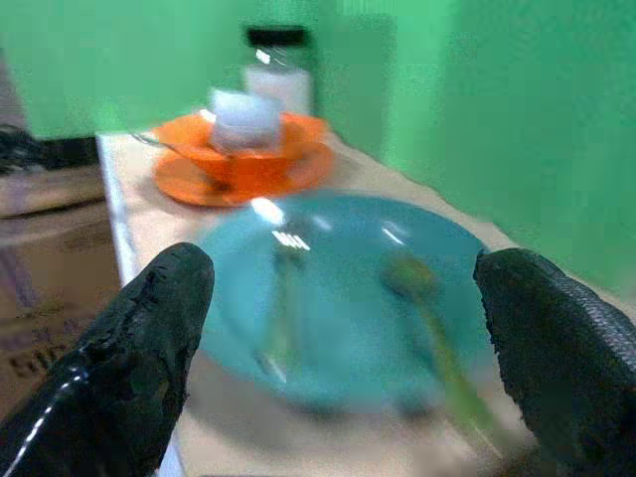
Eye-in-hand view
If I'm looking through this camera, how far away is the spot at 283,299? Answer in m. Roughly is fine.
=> Roughly 0.27 meters.
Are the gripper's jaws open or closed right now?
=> The gripper is open.
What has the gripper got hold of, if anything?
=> The gripper isn't holding anything.
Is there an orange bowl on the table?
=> Yes, there is.
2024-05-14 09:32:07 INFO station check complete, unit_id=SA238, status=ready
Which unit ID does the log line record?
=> The unit ID recorded is SA238.
